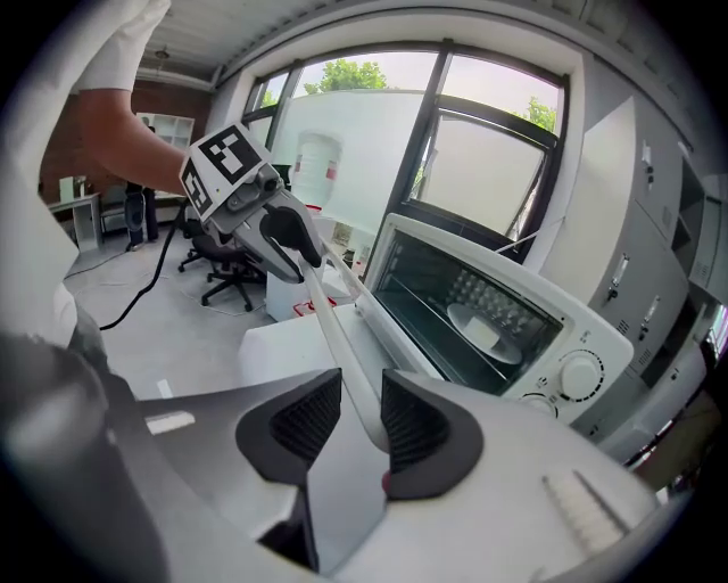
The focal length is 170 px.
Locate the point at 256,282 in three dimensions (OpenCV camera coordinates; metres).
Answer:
(-0.917, -0.028, 1.410)

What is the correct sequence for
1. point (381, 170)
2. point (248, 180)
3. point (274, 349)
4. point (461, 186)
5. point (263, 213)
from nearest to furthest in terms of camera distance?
1. point (248, 180)
2. point (263, 213)
3. point (274, 349)
4. point (461, 186)
5. point (381, 170)

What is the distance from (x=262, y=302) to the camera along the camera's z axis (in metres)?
1.325

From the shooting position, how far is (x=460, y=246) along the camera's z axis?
0.674 feet

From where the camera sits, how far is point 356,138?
1150 mm

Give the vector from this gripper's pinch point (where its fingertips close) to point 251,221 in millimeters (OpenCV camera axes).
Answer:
(-116, -127, 66)

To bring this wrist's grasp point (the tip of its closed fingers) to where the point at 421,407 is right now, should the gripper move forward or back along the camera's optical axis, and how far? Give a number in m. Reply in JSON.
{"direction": "back", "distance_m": 0.045}

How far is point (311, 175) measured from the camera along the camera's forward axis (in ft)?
2.689

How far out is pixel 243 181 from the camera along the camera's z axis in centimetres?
15.1

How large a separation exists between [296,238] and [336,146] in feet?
2.918

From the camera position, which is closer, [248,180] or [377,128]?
[248,180]

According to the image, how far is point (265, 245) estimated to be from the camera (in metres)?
0.180

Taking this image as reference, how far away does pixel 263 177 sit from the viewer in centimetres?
15.8

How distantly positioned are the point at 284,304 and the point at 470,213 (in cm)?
144.3

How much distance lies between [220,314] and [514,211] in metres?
2.245

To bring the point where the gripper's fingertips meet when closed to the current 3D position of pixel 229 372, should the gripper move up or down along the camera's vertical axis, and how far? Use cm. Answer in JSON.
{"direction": "down", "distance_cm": 44.1}

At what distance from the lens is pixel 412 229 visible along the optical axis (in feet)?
0.925

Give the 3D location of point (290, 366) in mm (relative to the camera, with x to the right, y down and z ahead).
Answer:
(-114, 132, 260)

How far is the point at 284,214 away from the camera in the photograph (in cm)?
21.0

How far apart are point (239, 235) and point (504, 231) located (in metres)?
1.460

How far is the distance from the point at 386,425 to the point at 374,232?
134.8cm

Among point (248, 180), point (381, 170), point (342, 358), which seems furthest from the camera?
point (381, 170)

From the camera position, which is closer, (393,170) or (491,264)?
(491,264)

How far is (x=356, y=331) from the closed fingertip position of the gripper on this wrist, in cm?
27.6

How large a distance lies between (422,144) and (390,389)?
4.415 ft

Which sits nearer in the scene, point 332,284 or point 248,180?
point 248,180

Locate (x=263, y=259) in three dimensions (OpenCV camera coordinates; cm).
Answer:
(-10.9, -3.1, 18.1)
